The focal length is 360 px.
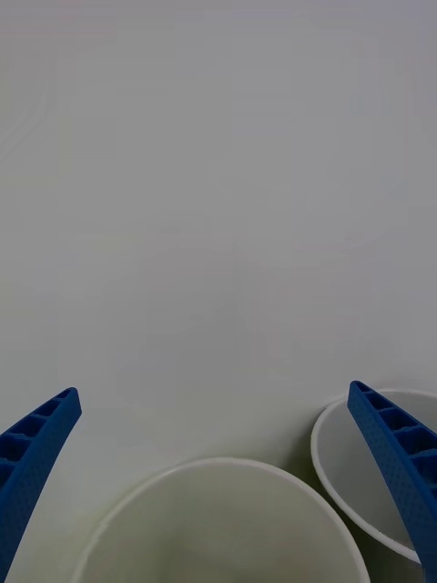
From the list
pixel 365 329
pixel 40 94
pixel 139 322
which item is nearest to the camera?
pixel 40 94

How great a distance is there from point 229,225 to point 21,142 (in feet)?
0.531

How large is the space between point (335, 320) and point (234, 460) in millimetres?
175

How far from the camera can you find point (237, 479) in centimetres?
34.0

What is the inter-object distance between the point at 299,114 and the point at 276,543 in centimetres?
38.9

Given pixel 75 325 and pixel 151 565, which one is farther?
pixel 151 565

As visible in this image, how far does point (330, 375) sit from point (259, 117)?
0.273 m

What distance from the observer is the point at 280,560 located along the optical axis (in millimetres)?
326

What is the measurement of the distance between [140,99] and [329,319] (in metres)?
0.267

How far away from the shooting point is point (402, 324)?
1.376 feet

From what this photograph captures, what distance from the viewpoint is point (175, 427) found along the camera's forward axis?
327 millimetres

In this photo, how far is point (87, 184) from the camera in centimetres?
25.2

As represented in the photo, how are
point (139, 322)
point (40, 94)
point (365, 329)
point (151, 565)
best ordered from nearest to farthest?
1. point (40, 94)
2. point (139, 322)
3. point (151, 565)
4. point (365, 329)

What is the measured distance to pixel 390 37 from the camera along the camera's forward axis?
33.4cm

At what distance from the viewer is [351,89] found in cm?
32.8

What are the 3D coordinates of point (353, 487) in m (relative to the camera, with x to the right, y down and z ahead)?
(0.161, 0.229, 0.418)

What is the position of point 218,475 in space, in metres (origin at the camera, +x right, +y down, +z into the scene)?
(0.002, 0.175, 0.342)

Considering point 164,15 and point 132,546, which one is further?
point 132,546

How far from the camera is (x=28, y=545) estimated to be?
0.298m

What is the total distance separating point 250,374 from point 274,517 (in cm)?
13.0

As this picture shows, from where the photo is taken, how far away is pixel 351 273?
371 millimetres

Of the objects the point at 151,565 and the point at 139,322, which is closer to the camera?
the point at 139,322

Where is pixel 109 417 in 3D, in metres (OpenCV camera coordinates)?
(-0.089, 0.103, 0.295)
